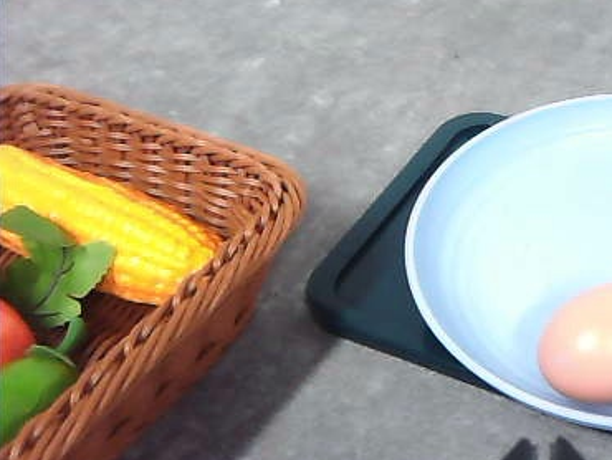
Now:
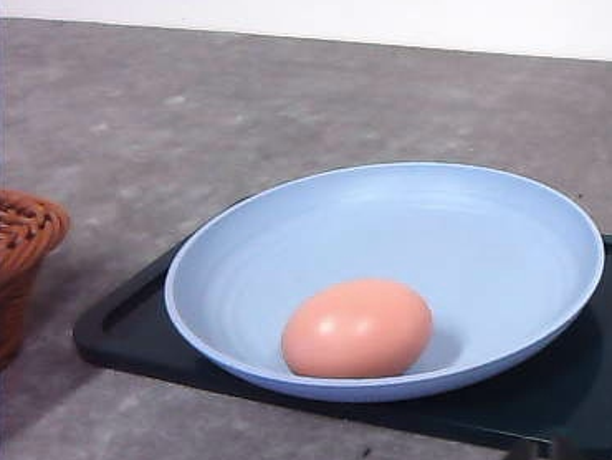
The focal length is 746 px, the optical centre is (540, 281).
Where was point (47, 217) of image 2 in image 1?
[283, 187]
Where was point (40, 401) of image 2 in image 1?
[287, 376]
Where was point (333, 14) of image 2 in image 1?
out of view
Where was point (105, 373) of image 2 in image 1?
[344, 344]
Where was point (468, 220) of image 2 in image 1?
out of view
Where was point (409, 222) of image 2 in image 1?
out of view
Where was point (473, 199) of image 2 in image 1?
out of view
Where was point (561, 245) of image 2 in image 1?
out of view
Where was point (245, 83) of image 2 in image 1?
out of view
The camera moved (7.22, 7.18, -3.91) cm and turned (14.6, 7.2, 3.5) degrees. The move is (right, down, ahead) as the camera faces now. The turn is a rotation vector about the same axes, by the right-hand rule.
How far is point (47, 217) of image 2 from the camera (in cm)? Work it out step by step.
Same point in image 1: (283, 187)
Lens distortion: small
With the camera's turn undone = (283, 187) rotated by (-14.6, -7.2, -3.5) degrees = (172, 398)
Disparity in y = 398 − 217 = 181 px
Pixels from centre = 398 − 281 = 117 px
Depth = (focal length × move down − pixels from centre × move ahead) ÷ disparity = (746 × 7.18 − 117 × (-3.91)) ÷ 181 = (5356.28 − (-457.47)) ÷ 181 = 5813.75 ÷ 181 = 32.1 cm
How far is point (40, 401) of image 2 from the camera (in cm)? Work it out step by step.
Same point in image 1: (287, 376)
Lens distortion: small
With the camera's turn undone = (287, 376) rotated by (-14.6, -7.2, -3.5) degrees = (167, 613)
Disparity in y = 613 − 401 = 212 px
Pixels from centre = 613 − 281 = 332 px
Depth = (focal length × move down − pixels from centre × move ahead) ÷ disparity = (746 × 7.18 − 332 × (-3.91)) ÷ 212 = (5356.28 − (-1298.12)) ÷ 212 = 6654.4 ÷ 212 = 31.4 cm
